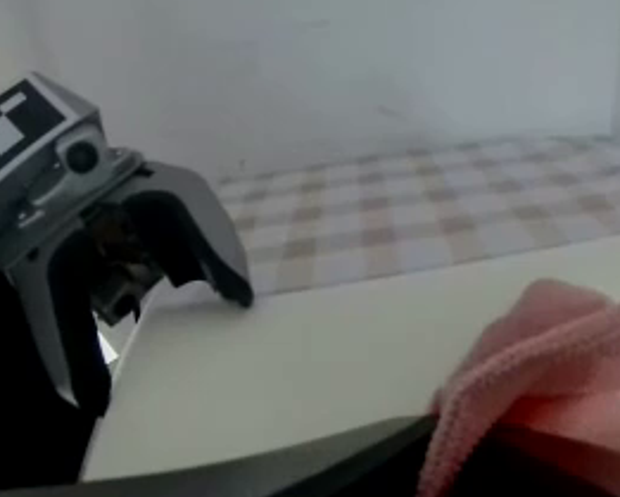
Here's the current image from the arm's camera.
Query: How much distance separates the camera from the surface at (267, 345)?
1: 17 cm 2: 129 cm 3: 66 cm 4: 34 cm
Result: 1: 17 cm
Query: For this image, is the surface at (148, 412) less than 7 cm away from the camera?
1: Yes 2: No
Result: 2: No
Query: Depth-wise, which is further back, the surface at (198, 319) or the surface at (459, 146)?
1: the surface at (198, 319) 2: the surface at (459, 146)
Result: 2: the surface at (459, 146)
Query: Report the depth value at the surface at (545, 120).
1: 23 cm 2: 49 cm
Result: 2: 49 cm
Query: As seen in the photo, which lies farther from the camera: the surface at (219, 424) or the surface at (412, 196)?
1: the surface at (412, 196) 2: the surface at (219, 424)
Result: 1: the surface at (412, 196)
